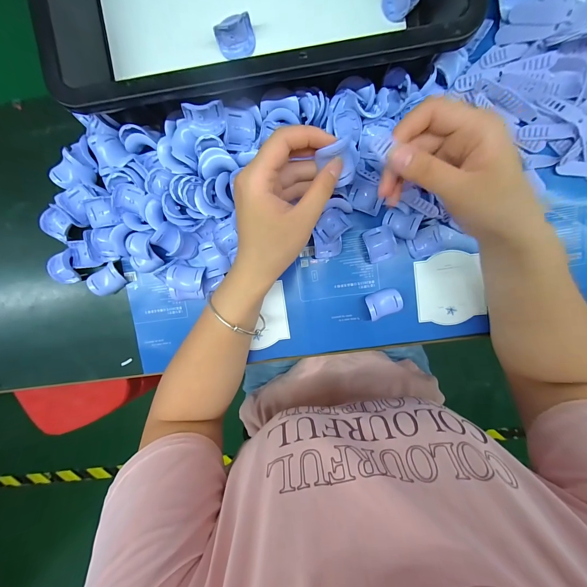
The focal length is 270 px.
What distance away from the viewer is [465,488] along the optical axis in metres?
0.18

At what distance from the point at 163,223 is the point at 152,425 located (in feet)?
0.68

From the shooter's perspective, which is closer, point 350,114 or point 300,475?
point 300,475

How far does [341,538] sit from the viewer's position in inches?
6.47

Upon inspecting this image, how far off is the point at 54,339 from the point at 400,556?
404 millimetres

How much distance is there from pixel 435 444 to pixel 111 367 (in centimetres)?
35.3

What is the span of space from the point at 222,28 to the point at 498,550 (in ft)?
1.48

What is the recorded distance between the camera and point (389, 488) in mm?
184

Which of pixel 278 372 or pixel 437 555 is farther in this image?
pixel 278 372

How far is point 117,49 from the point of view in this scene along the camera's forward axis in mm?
279

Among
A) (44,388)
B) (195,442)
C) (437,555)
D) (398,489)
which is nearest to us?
(437,555)

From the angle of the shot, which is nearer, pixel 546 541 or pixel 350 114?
pixel 546 541

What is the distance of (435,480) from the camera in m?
0.19

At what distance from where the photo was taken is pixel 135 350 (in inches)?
12.79

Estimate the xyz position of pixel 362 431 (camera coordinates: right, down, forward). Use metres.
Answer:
(0.060, 0.119, 0.232)

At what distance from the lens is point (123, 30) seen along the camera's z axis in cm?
28.1

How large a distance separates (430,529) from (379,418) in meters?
0.08

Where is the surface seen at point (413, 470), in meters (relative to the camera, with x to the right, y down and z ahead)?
(0.089, 0.131, 0.198)

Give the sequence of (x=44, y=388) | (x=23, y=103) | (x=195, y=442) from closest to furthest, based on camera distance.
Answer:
(x=195, y=442)
(x=23, y=103)
(x=44, y=388)

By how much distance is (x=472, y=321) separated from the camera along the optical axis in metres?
0.31

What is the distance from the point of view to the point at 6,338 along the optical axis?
330 millimetres

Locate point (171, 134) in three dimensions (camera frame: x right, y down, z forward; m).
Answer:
(-0.120, -0.157, 0.265)

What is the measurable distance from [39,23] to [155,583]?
0.40m
